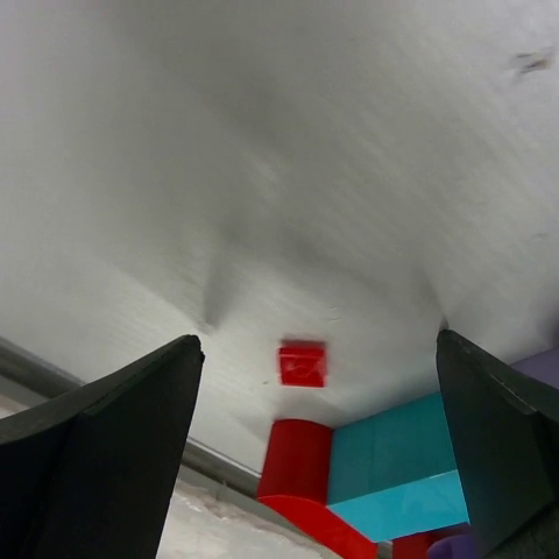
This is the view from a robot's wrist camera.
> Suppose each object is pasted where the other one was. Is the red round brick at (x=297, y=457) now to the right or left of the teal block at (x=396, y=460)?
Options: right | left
right
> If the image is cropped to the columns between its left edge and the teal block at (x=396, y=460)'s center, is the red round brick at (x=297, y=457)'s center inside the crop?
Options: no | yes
yes
